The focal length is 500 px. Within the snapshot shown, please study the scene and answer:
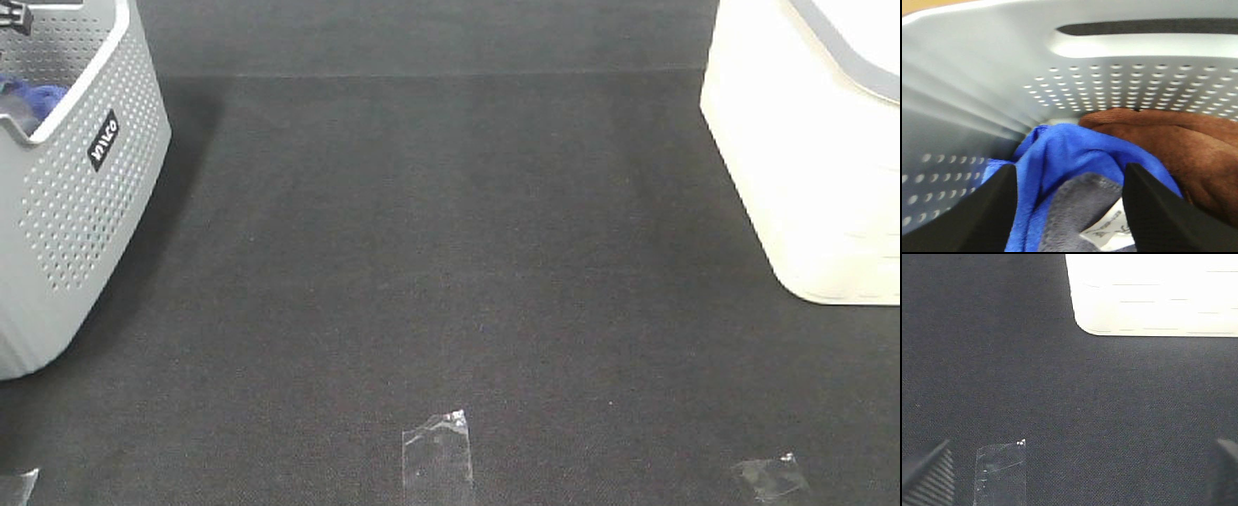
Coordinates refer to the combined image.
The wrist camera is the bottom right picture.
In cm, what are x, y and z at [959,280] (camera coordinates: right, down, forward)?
(-10.1, -9.1, 46.2)

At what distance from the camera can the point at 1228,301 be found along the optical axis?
1.175ft

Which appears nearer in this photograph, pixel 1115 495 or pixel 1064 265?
pixel 1115 495

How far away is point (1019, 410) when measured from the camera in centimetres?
36.5

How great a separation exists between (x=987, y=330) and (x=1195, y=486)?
0.211m

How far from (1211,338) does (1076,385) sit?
0.118m

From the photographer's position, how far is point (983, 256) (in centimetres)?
48.2

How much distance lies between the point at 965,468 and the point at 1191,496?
148 millimetres

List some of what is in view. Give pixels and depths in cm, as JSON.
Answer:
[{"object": "table", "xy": [916, 303], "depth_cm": 44.5}, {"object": "tape strip", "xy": [999, 501], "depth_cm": 31.7}, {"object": "white bin", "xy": [1178, 262], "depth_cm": 32.2}]

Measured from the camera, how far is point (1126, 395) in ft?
1.205

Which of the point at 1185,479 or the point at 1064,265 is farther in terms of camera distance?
the point at 1064,265

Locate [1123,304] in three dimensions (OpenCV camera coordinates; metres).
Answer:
(0.039, -0.055, 0.365)

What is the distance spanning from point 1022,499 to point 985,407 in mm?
82

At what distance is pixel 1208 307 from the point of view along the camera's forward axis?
36.5cm

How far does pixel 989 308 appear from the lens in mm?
438

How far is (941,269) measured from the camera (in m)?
0.471

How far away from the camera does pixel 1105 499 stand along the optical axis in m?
0.318
